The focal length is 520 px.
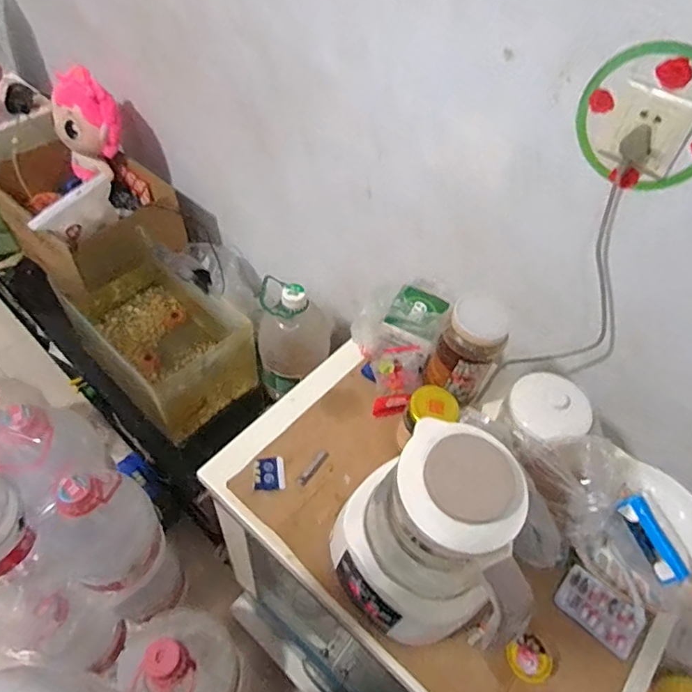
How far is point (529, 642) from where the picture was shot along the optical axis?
1.805 feet

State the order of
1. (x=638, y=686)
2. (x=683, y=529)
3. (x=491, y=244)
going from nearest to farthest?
(x=638, y=686)
(x=683, y=529)
(x=491, y=244)

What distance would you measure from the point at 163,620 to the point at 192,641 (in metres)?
0.109

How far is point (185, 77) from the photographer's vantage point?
118.3 centimetres

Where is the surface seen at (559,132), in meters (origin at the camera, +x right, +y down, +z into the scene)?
(0.270, -0.271, 0.664)

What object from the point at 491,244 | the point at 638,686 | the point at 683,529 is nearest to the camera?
the point at 638,686

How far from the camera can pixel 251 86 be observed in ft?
3.421

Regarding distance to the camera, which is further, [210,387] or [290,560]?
[210,387]

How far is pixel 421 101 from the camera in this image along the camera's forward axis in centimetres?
79.3

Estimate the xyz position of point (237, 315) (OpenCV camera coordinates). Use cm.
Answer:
(-22.4, -6.3, 106.5)

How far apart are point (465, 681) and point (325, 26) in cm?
91.3

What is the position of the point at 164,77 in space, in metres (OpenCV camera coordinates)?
(-0.437, -0.644, 1.241)

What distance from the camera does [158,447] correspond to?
1.332m

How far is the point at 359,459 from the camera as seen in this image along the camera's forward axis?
0.679m

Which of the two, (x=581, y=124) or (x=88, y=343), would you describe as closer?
(x=581, y=124)

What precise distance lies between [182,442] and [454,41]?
0.895 m

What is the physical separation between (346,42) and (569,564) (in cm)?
80.5

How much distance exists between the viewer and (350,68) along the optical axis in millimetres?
842

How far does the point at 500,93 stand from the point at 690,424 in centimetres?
53.9

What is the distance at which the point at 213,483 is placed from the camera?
0.635 m

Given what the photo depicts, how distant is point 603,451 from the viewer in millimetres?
561

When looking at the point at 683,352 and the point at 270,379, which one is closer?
the point at 683,352

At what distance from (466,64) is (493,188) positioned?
6.71 inches
